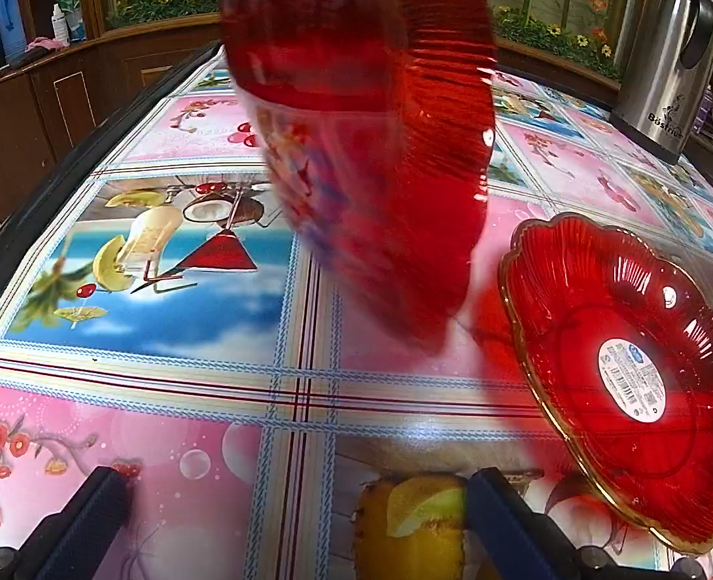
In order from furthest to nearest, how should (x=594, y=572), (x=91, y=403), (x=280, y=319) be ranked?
1. (x=280, y=319)
2. (x=91, y=403)
3. (x=594, y=572)

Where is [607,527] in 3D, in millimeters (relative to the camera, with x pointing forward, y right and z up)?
(101, 91, -75)

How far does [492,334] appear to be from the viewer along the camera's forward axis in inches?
6.07

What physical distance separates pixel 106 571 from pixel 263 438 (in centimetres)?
6.4

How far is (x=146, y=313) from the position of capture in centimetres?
14.1

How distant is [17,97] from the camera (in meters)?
0.820

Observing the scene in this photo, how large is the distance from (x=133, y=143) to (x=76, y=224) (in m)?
0.100

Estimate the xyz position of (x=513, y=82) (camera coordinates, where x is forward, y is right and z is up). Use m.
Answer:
(0.485, 0.228, 0.298)

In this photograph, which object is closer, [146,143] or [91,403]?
[91,403]

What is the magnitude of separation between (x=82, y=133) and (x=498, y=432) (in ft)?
4.791

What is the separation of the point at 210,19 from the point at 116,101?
425mm

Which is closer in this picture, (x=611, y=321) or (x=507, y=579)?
(x=507, y=579)

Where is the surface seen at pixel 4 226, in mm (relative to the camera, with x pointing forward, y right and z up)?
(172, -207, 49)

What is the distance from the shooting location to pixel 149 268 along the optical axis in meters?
0.158

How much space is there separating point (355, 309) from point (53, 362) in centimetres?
12.0

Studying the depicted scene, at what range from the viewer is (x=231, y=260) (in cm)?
16.6

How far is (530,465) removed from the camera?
116 millimetres

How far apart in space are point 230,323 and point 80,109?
1.354 metres

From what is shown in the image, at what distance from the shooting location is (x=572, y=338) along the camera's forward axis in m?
0.157

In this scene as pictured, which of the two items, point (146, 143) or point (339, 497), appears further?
point (146, 143)

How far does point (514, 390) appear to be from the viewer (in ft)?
0.449

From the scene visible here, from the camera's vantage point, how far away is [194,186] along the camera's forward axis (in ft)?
0.673

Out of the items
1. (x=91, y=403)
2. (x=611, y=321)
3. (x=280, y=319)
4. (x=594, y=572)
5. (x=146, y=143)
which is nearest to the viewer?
(x=594, y=572)
